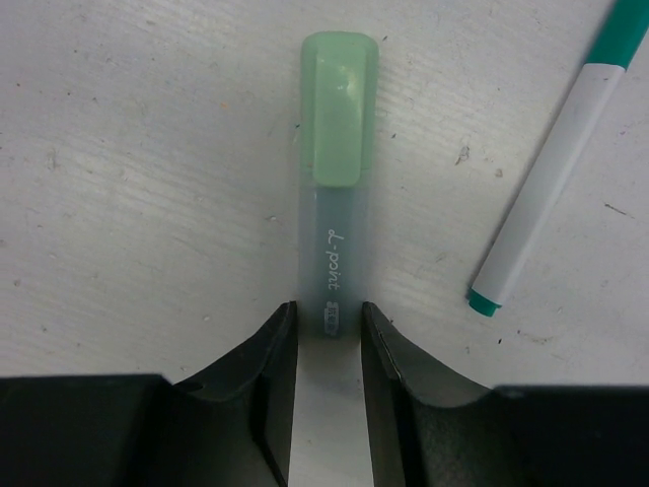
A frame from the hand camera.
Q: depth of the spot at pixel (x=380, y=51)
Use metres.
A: 0.131
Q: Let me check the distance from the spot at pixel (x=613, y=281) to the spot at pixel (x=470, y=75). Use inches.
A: 3.9
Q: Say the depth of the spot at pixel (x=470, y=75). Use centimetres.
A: 13.4
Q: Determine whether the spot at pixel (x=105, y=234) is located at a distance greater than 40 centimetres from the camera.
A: No.
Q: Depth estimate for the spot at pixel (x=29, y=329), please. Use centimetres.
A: 15.4
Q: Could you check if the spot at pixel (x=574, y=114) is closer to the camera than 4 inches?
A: No.
